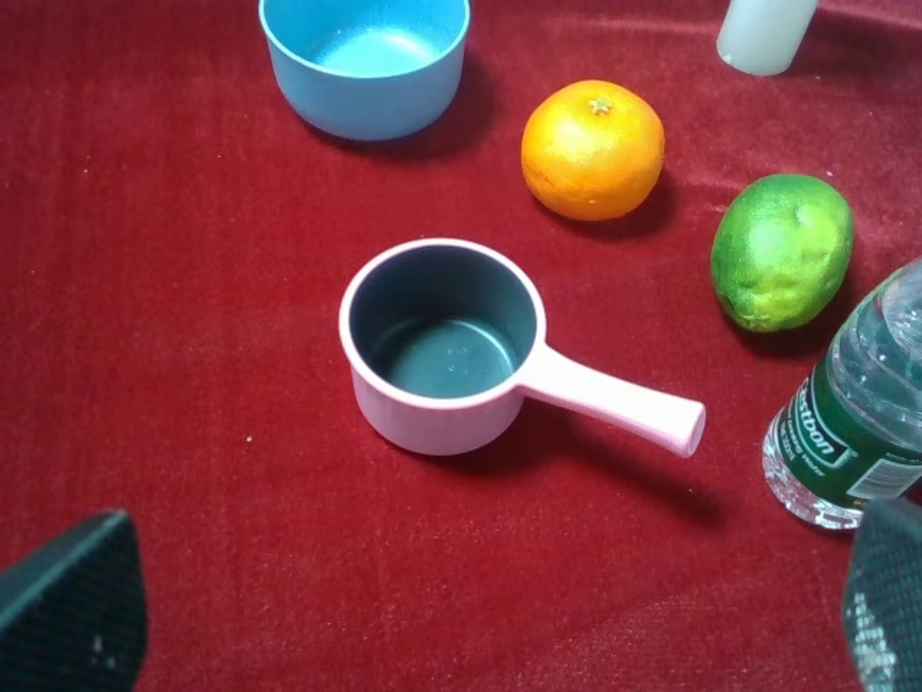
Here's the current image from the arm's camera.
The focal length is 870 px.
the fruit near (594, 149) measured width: 7.5 cm
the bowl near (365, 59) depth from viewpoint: 54.4 cm
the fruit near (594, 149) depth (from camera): 44.6 cm
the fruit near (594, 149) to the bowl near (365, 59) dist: 17.7 cm
